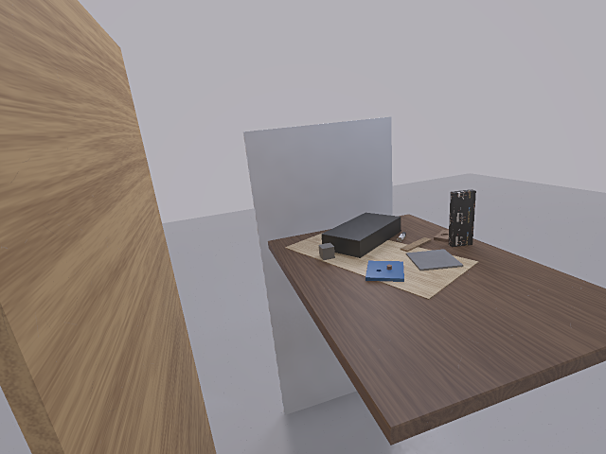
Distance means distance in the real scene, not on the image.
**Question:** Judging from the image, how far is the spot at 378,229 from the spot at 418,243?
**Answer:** 11.8 cm

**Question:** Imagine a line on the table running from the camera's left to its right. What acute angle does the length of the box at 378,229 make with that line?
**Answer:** 49°

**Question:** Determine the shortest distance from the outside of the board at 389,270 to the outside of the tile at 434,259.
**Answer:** 2.5 cm

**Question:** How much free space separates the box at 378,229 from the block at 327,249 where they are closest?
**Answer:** 1.2 cm

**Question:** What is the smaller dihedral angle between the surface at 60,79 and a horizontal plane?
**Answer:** 90°

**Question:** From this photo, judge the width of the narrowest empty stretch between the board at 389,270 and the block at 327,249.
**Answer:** 9.6 cm

